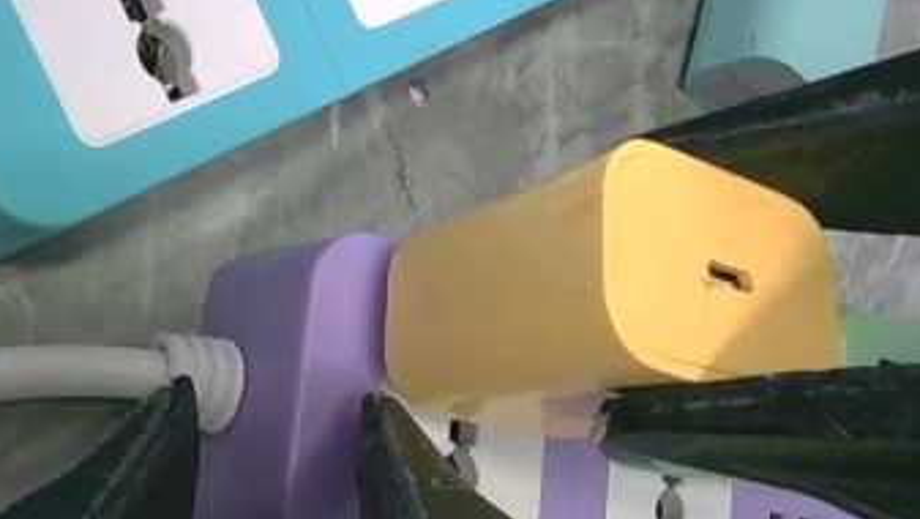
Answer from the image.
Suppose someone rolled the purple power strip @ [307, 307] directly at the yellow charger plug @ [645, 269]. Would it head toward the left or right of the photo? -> right
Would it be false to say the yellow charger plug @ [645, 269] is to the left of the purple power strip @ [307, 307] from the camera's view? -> yes
